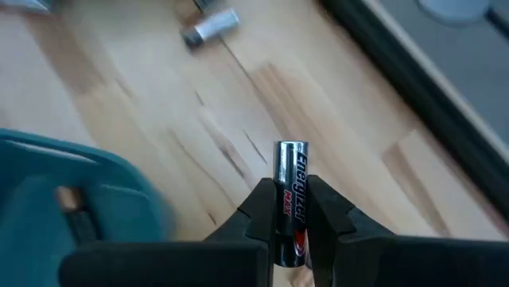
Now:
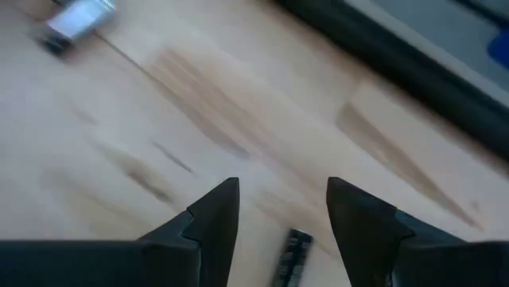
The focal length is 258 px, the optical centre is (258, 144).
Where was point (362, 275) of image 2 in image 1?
on the gripper
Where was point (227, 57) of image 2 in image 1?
[312, 81]
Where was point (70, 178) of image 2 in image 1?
[180, 140]
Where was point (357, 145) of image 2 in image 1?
[393, 177]
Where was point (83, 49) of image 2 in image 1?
[208, 49]
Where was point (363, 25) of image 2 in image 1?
[426, 86]
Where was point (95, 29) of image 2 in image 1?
[219, 34]
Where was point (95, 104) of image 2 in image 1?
[208, 91]
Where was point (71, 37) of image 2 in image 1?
[204, 38]
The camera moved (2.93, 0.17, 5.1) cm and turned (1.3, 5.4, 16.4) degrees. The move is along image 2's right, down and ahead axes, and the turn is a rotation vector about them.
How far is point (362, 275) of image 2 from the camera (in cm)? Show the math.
In image 1: it moves with the camera, so can't triangulate
Depth ≈ 7.6 cm
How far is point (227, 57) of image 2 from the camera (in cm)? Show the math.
In image 1: (312, 81)
Lens distortion: small
With the camera's turn undone = (312, 81) rotated by (-1.3, -5.4, -16.4) degrees = (268, 79)
Disparity in x = 268 - 227 = 41 px
Pixels from centre = 268 - 258 = 10 px
Depth = (focal length * move right - pixels from centre * move ahead) / disparity = (258 * 2.93 - 10 * 5.1) / 41 = (755.94 - 51) / 41 = 704.94 / 41 = 17.2 cm
